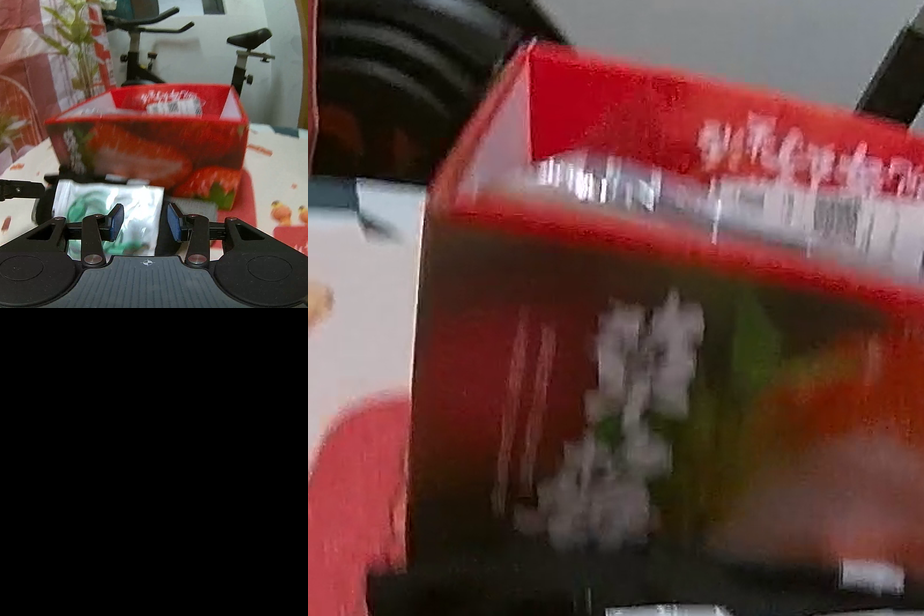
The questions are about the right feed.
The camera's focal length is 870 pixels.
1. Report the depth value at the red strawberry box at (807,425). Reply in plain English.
The depth is 0.226 meters.
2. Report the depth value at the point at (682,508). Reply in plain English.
The depth is 0.241 meters.
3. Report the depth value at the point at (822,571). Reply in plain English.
The depth is 0.233 meters.
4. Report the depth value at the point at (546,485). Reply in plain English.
The depth is 0.237 meters.
